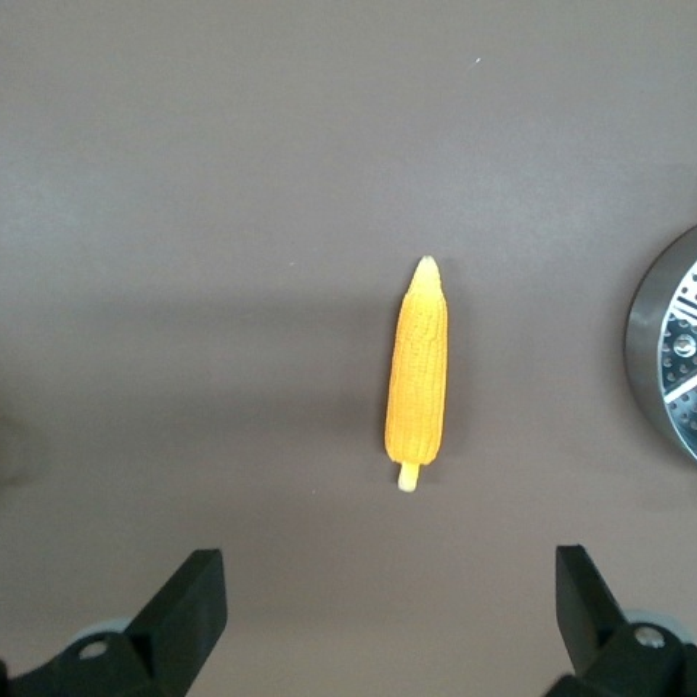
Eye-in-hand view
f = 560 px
- So if I just push forward from here, do I pass within 1 cm of the corn?
- Nope
- What is the projected distance from the fingertips to the corn along the approach direction (cm)?
- Approx. 31.3 cm
